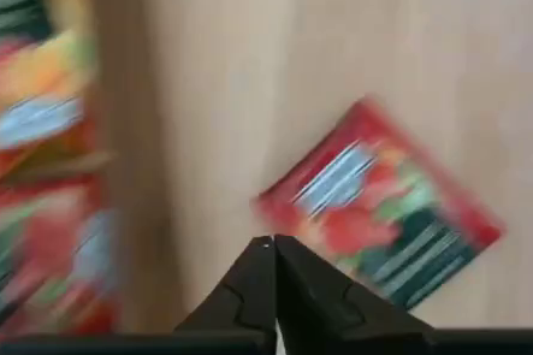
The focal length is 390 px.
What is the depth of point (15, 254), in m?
0.153
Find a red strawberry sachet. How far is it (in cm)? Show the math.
Location: (372, 205)
Opposite edges: (310, 152), (444, 282)
Size in the image = √((444 - 310)² + (282 - 152)²) = 187 px
Real size ≈ 7.9 cm
Depth = focal length · real size / size in the image = 390 · 7.9 / 187 = 16.5 cm
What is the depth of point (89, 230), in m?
0.157
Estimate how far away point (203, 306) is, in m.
0.066
